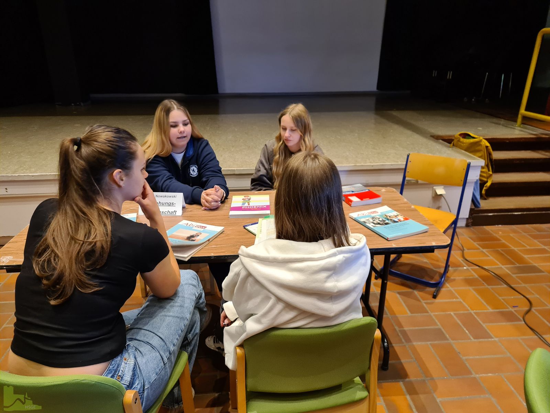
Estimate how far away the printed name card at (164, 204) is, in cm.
191.8
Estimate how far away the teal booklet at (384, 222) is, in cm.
175.8
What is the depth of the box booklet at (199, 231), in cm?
165.8
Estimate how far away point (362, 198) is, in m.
2.018
